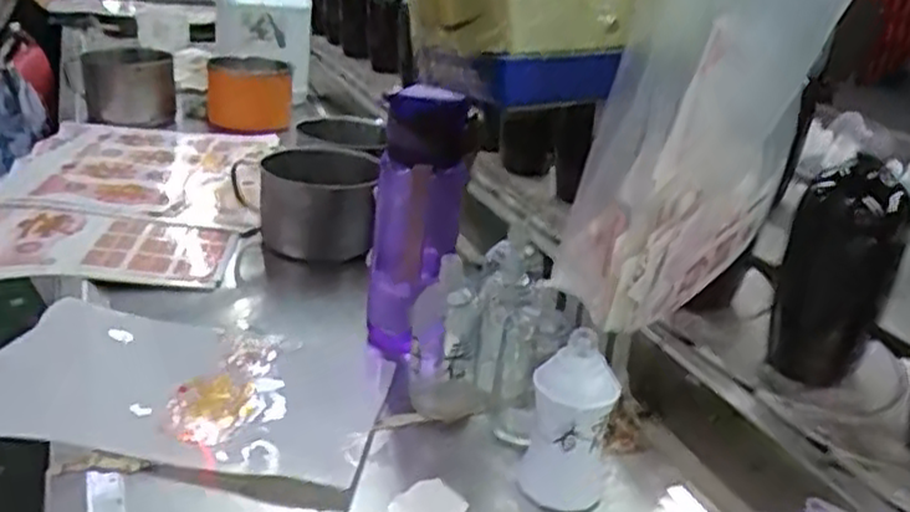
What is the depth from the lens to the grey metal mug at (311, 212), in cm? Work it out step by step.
Opposite edges: (259, 203), (375, 204)
Real size across the view ~ 12.5 cm
Apparent size = sqrt((375 - 259)**2 + (204 - 203)**2) = 116 px
Focal length ~ 790 px
Distance from the camera = focal length * real size / apparent size = 790 * 12.5 / 116 = 85.1 cm
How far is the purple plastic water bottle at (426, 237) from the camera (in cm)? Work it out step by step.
Opposite edges: (433, 86), (402, 359)
Real size across the view ~ 23.3 cm
Apparent size = sqrt((433 - 402)**2 + (359 - 86)**2) = 275 px
Distance from the camera = focal length * real size / apparent size = 790 * 23.3 / 275 = 66.9 cm
